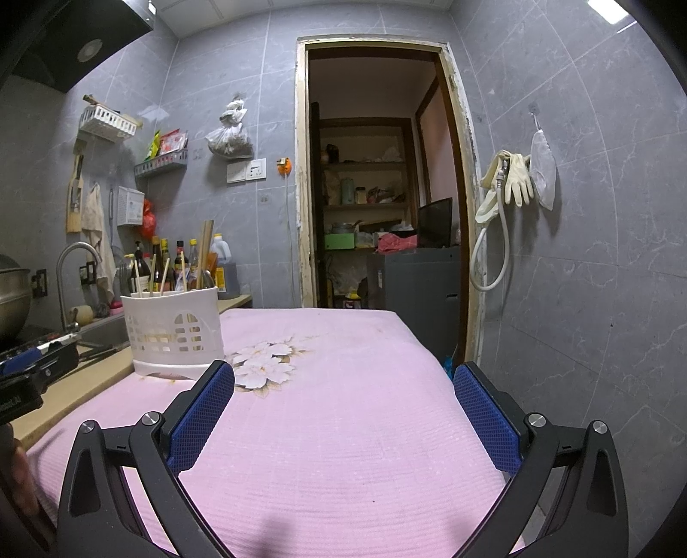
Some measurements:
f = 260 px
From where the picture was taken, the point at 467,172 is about 97 centimetres away.
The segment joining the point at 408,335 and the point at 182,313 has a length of 39 centimetres.
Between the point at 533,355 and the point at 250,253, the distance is 116 centimetres.
